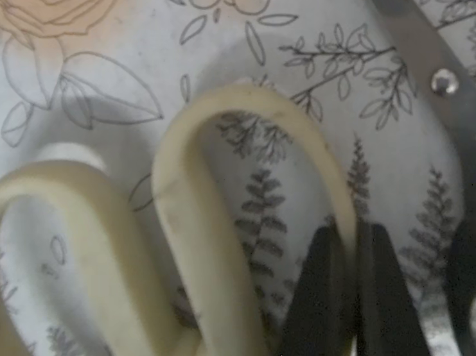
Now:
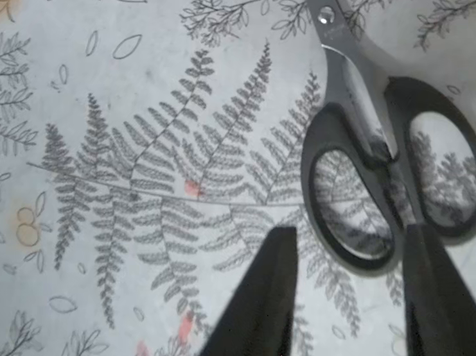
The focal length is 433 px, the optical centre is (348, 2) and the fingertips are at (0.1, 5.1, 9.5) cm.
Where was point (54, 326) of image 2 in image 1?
out of view
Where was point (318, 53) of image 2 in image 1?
[438, 138]
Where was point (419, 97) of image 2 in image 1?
out of view
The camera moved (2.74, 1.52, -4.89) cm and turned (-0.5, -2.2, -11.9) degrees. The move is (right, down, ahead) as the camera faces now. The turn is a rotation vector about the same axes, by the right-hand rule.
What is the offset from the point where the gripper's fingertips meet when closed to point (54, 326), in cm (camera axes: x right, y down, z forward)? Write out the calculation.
In image 1: out of view, so can't triangulate
Depth ≈ 15.7 cm
Right of the camera ≈ -10.7 cm
Down from the camera ≈ 11.0 cm
Offset = (right, down, depth) - fingertips = (-10.7, 11.0, 15.7) - (0.1, 5.1, 9.5) = (-10.8, 5.9, 6.2) cm
Would closing now pinch that exact spot? no
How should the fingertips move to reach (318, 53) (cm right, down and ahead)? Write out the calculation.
In image 1: (438, 138)
Lens distortion: small
Corrected for the turn = (438, 138) rotated by (0.5, 2.2, 11.9) degrees = (425, 152)
Parallax in x = 425 - 318 = 107 px
Pixels from centre = 425 - 348 = 77 px
Depth = (focal length × move right - pixels from centre × move ahead) / parallax = (433 × 2.74 - 77 × (-4.89)) / 107 = (1186.42 - (-376.53)) / 107 = 1562.95 / 107 = 14.6 cm
Right of the camera = (x - centre x) × depth / focal length = (318 - 348) × 14.6 / 433 = -1.0 cm
Down from the camera = (y - centre y) × depth / focal length = (53 - 2) × 14.6 / 433 = 1.7 cm
Offset = (right, down, depth) - fingertips = (-1.0, 1.7, 14.6) - (0.1, 5.1, 9.5) = (-1.1, -3.4, 5.1) cm
Would closing now pinch that exact spot? no
